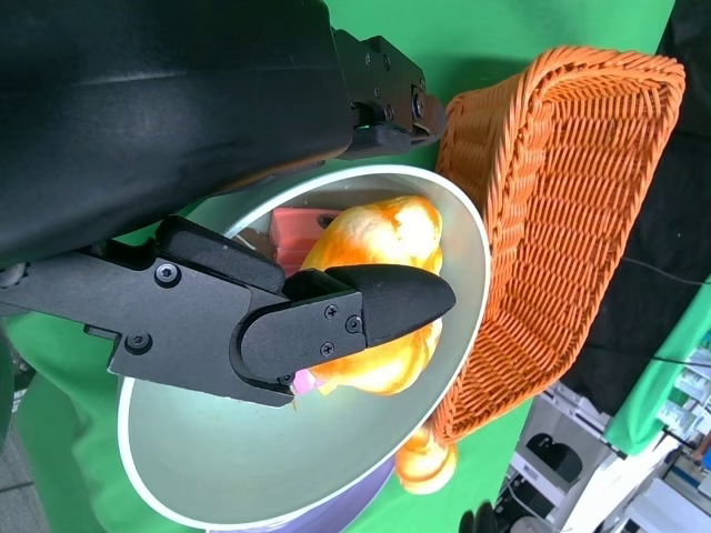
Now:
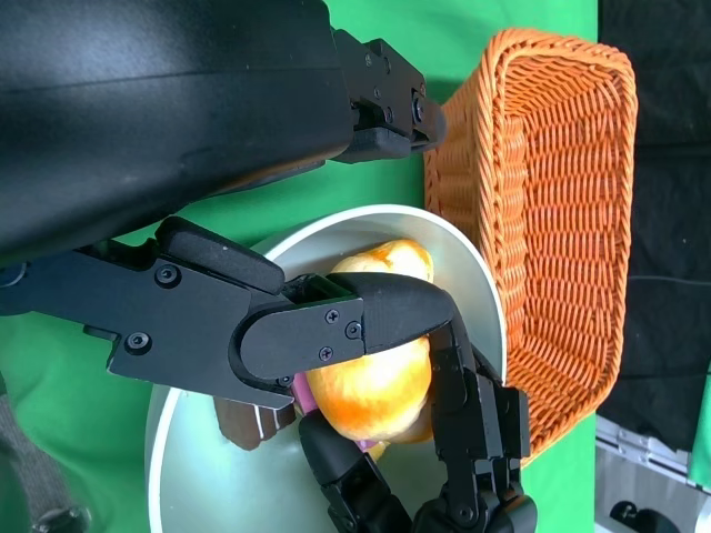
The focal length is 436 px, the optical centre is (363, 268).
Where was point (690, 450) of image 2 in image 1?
[613, 415]
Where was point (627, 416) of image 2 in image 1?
[570, 376]
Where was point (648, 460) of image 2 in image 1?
[574, 414]
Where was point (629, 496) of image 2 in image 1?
[548, 431]
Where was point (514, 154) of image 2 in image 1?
[537, 140]
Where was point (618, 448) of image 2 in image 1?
[553, 398]
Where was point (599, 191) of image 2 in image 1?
[609, 198]
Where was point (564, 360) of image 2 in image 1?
[530, 340]
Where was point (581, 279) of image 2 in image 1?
[566, 274]
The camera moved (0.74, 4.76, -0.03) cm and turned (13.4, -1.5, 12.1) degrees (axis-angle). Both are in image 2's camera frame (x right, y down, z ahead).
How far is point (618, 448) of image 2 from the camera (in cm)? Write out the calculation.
Same point in image 1: (553, 398)
Lens distortion: small
With the camera's turn undone = (553, 398) rotated by (-13.4, 1.5, -12.1) degrees = (623, 470)
Shift in y = 470 − 448 = 22 px
Pixels from centre = 470 − 268 = 202 px
Depth = (focal length × move down − pixels from centre × move ahead) ÷ shift = (436 × 4.76 − 202 × (-0.03)) ÷ 22 = (2075.36 − (-6.06)) ÷ 22 = 2081.42 ÷ 22 = 94.6 cm
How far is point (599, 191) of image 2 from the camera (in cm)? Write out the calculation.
Same point in image 1: (609, 198)
Lens distortion: small
With the camera's turn undone = (609, 198) rotated by (-13.4, 1.5, -12.1) degrees = (609, 249)
Shift in y = 249 − 191 = 58 px
Pixels from centre = 249 − 268 = -19 px
Depth = (focal length × move down − pixels from centre × move ahead) ÷ shift = (436 × 4.76 − (-19) × (-0.03)) ÷ 58 = (2075.36 − 0.57) ÷ 58 = 2074.79 ÷ 58 = 35.8 cm
